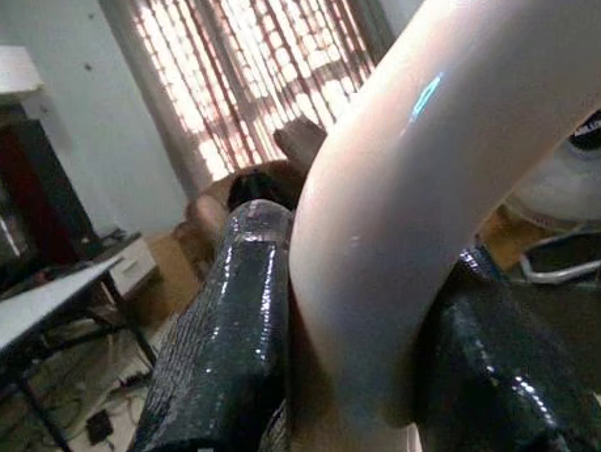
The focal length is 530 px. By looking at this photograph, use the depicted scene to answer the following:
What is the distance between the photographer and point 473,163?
6.0 centimetres

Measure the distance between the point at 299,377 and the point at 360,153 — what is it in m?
0.032

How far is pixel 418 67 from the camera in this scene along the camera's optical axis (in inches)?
2.36

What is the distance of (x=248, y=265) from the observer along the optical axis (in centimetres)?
7.2

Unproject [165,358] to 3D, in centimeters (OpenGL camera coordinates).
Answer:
(-1.5, -1.5, -6.1)

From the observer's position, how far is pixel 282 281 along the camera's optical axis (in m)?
0.070

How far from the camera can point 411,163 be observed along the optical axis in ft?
0.195

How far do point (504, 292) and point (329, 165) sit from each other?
2.8 cm

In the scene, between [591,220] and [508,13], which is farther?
[591,220]

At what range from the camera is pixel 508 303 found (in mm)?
66

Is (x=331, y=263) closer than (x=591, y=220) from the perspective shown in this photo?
Yes

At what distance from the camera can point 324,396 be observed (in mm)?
73

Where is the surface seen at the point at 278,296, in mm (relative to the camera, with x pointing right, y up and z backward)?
(-3, -9, -67)

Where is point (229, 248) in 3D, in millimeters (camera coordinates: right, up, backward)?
(-10, -3, -77)

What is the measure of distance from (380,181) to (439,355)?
0.023 meters

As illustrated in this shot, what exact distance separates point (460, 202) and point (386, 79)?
0.056 feet

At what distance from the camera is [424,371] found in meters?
0.069

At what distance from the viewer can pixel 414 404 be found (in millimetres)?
74

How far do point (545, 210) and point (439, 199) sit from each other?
116.5 cm
